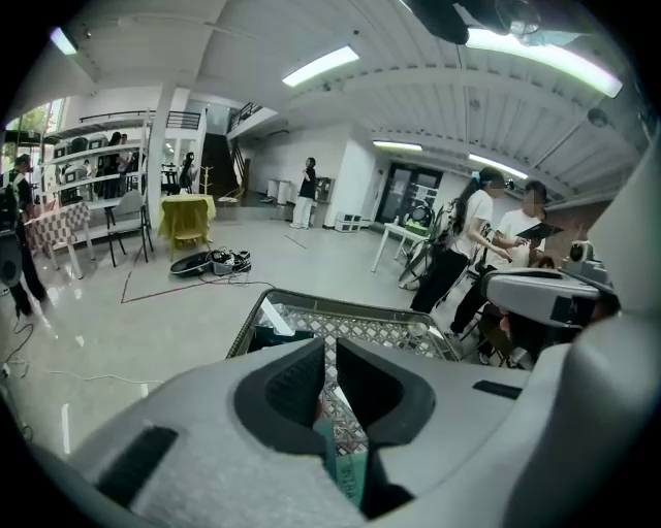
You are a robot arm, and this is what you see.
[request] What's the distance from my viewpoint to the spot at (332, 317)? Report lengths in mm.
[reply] 473
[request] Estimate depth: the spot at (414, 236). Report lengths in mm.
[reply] 1837
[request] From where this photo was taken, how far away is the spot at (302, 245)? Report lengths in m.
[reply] 2.722
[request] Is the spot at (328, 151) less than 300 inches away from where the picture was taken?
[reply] yes
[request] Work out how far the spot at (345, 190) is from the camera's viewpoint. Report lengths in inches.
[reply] 156.3
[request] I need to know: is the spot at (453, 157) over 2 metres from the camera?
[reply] yes
